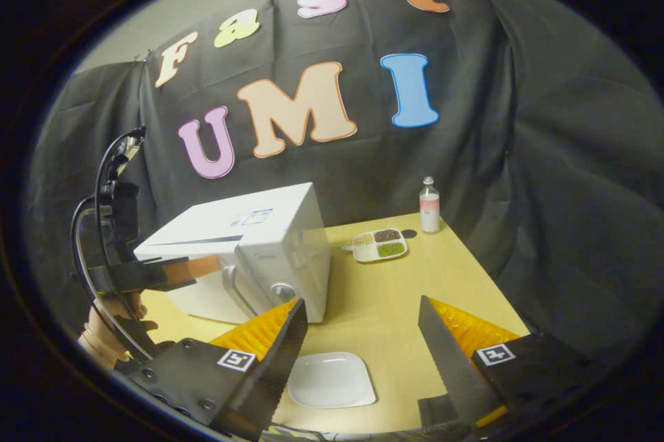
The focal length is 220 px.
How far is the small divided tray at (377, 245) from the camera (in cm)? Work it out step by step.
Physical size ≈ 16.3 cm
Opposite edges: (350, 250), (404, 241)
Apparent size = √((404 − 350)² + (250 − 241)²) = 55 px
Depth = focal length × physical size / apparent size = 220 × 16.3 / 55 = 65.2 cm
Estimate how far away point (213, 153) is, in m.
0.70
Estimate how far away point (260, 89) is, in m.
0.58
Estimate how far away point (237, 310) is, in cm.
35.7
